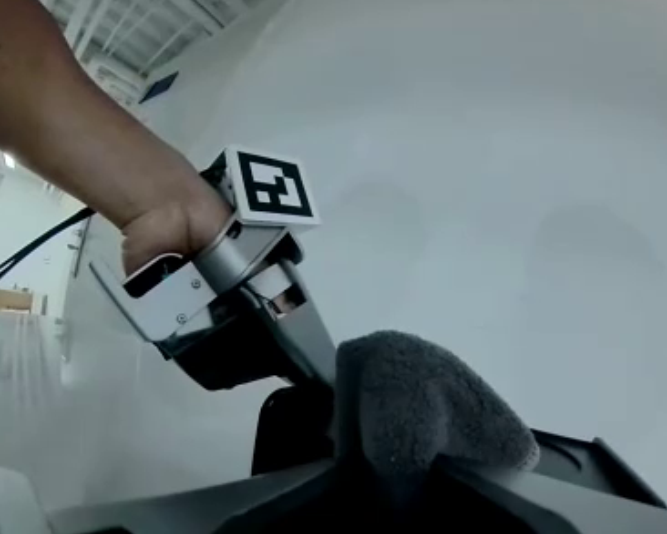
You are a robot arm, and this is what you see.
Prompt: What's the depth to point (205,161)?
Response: 768 mm

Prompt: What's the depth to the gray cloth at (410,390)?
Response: 88 mm

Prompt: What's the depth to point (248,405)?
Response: 457 mm

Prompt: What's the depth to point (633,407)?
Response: 172 mm

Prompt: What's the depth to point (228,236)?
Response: 166 mm

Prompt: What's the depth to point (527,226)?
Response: 306 mm

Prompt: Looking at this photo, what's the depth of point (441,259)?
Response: 360 mm

